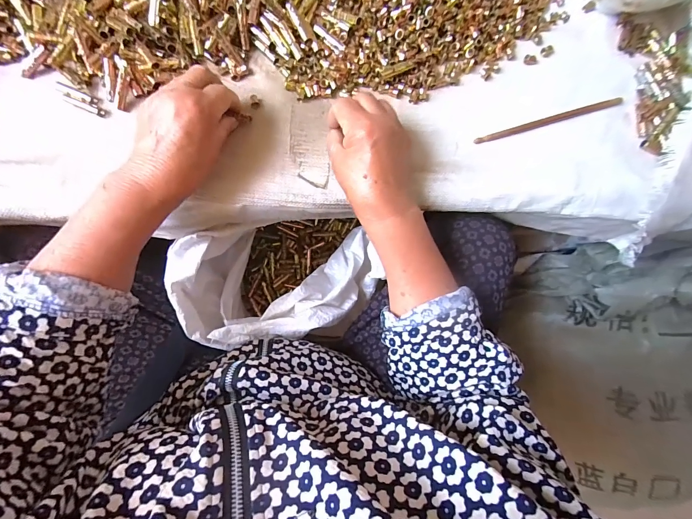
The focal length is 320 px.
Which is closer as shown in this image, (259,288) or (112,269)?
(112,269)

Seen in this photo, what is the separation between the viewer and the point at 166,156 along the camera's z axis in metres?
0.263

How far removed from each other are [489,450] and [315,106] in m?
0.350

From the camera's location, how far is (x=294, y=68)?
1.128ft

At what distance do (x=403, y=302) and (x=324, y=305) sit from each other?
0.149 metres

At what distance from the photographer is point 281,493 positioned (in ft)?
0.653

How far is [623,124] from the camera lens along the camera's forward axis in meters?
0.362

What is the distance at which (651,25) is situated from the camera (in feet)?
1.215

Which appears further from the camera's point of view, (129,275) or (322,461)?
(129,275)

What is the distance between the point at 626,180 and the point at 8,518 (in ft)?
1.880

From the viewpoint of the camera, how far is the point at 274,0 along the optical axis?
1.067ft

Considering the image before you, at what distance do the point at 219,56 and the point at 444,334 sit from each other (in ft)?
1.208

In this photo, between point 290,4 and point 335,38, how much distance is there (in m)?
0.055

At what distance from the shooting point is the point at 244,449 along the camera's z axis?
0.704ft

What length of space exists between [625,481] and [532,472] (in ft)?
1.865

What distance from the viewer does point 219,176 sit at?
1.075 ft

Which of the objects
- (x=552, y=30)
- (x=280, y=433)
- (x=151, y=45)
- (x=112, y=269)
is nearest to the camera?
(x=280, y=433)

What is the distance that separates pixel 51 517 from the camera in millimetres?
180

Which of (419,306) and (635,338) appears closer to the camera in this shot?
(419,306)

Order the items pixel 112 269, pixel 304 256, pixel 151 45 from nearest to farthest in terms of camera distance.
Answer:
pixel 112 269, pixel 151 45, pixel 304 256

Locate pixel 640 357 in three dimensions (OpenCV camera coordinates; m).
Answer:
(0.509, 0.169, 0.547)

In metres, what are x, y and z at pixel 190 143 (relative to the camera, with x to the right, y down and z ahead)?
(-0.130, -0.097, 0.265)

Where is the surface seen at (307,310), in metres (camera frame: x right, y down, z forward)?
(-0.051, 0.067, 0.414)
